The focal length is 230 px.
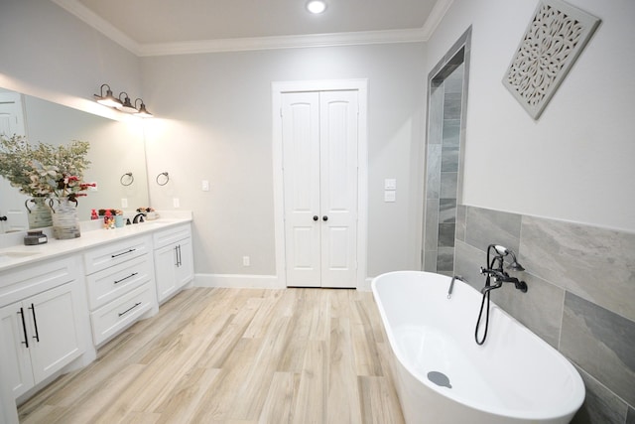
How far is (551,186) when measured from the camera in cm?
106

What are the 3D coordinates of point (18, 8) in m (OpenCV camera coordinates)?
(-2.29, -1.56, 1.78)

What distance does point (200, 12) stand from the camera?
221cm

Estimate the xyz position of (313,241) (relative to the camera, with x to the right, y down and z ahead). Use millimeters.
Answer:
(-55, 370, 2885)

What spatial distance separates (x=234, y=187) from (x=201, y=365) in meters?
1.87

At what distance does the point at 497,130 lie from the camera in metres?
1.41

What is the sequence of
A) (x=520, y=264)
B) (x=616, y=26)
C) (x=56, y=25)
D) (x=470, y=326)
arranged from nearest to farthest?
(x=616, y=26) < (x=520, y=264) < (x=470, y=326) < (x=56, y=25)

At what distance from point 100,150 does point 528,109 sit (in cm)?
351

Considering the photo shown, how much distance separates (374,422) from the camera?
1.29 metres

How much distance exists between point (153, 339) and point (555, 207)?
9.52 ft

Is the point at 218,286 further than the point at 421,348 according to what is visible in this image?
Yes

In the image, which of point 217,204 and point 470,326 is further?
point 217,204

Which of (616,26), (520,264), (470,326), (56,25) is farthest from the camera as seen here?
(56,25)

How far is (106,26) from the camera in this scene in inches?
93.6

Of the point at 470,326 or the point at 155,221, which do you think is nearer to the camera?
the point at 470,326

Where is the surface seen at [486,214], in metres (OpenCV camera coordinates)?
(1.10, 0.02, 1.52)

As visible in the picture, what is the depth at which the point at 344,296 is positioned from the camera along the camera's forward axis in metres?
2.74

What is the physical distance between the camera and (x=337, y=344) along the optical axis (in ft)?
6.35

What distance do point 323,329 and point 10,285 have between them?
2075mm

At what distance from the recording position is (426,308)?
6.23 ft

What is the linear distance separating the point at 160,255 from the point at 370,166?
2.49 m

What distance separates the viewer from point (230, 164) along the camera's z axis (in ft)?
9.39

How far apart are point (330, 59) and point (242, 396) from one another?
319 centimetres
